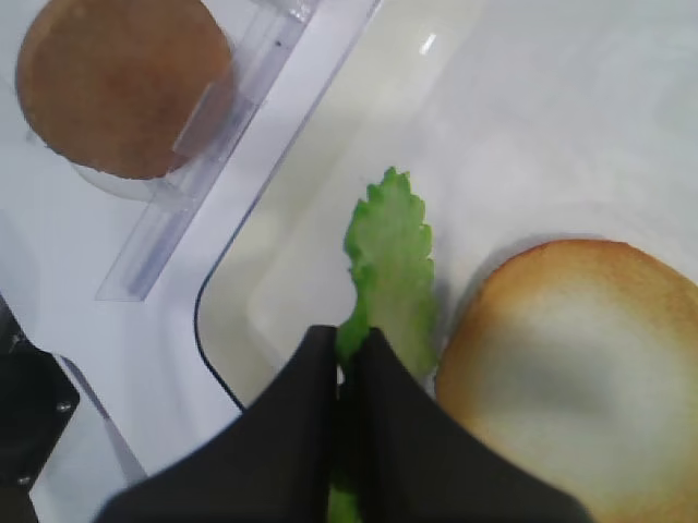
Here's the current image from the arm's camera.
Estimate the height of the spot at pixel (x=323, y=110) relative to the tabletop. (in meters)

0.021 meters

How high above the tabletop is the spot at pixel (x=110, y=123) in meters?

0.057 meters

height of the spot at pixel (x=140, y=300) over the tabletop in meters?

0.000 meters

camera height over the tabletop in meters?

0.206 meters

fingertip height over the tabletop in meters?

0.100 meters

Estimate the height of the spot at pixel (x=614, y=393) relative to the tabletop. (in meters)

0.019 meters

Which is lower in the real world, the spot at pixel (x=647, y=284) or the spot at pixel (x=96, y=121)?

The spot at pixel (x=647, y=284)

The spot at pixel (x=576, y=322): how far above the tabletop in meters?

0.018 meters

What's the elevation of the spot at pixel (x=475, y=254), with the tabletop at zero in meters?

0.000 meters

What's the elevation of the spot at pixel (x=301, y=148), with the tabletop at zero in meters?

0.020 meters

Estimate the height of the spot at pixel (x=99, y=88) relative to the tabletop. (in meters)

0.067 meters

